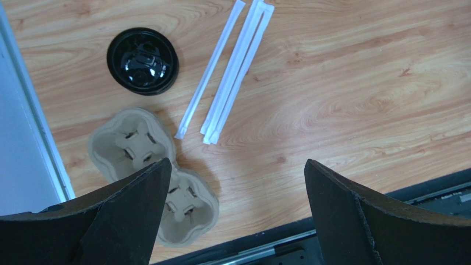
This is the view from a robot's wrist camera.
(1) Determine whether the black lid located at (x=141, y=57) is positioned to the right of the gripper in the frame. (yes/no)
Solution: no
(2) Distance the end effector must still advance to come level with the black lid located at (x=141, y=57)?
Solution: Along the tool axis, the black lid located at (x=141, y=57) sits beyond the tool tip by 0.212 m.
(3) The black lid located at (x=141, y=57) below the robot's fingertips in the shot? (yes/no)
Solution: No.
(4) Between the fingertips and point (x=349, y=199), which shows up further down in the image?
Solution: In the image, point (x=349, y=199) appears further down.
